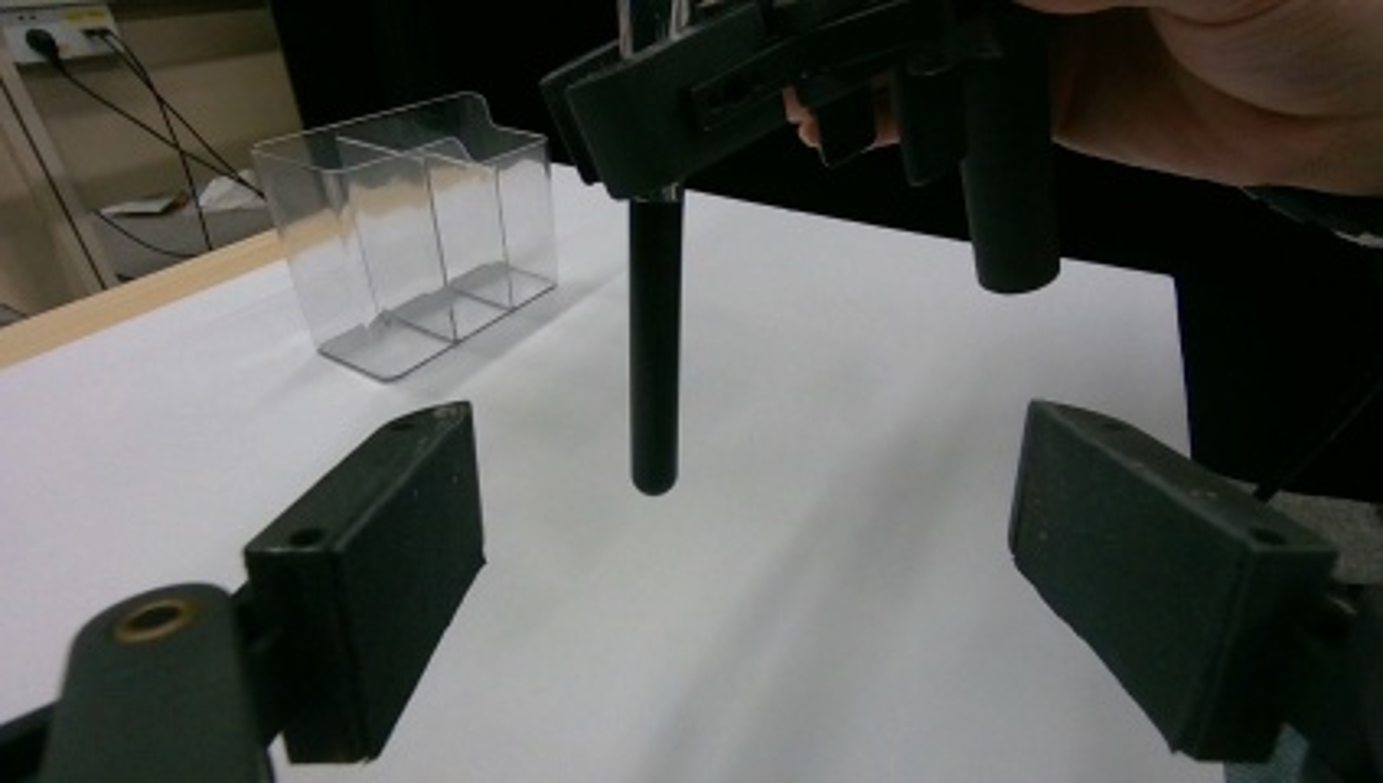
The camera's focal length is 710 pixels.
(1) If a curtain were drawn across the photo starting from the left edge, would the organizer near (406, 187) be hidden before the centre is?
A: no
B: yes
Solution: B
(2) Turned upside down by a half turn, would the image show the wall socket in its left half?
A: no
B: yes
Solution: A
